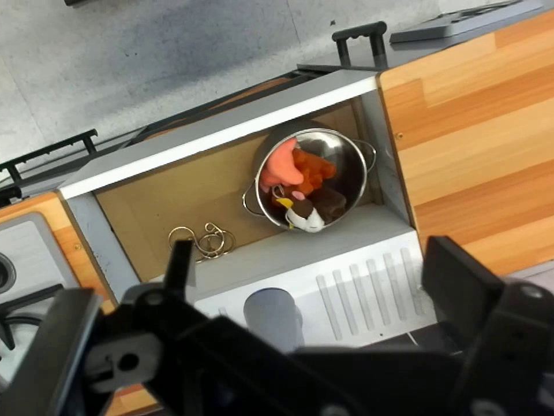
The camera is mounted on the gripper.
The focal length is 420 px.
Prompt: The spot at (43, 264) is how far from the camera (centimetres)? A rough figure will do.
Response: 42 cm

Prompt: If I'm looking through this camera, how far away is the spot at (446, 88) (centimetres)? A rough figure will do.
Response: 40 cm

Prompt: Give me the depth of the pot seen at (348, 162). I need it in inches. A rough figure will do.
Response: 19 in

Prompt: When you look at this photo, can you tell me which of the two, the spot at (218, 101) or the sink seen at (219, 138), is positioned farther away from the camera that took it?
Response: the spot at (218, 101)

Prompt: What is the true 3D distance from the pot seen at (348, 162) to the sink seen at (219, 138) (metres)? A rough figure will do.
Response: 0.15 m

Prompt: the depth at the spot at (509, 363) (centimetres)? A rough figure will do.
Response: 8 cm

